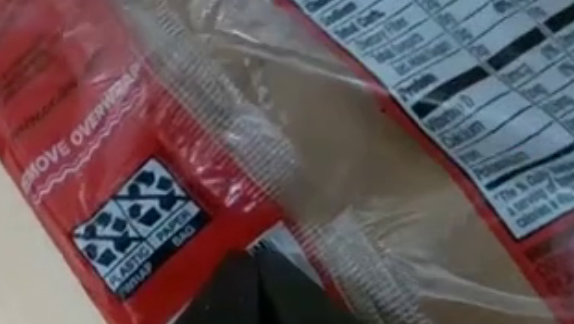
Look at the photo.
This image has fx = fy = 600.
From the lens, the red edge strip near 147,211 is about 118 mm away.
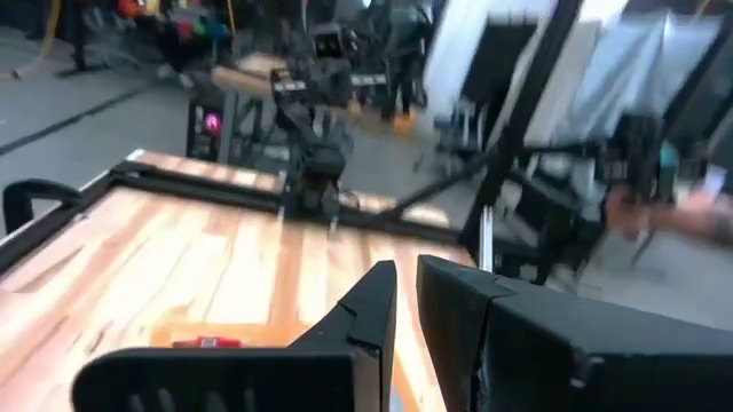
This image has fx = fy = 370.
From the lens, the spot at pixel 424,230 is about 880 mm away.
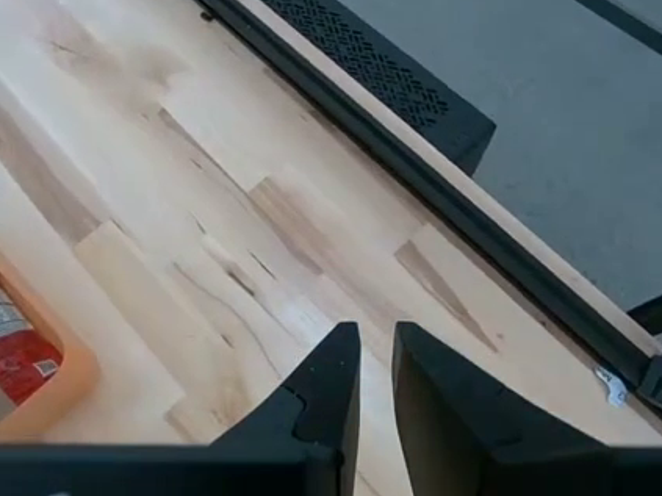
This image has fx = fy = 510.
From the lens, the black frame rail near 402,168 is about 407 mm away.
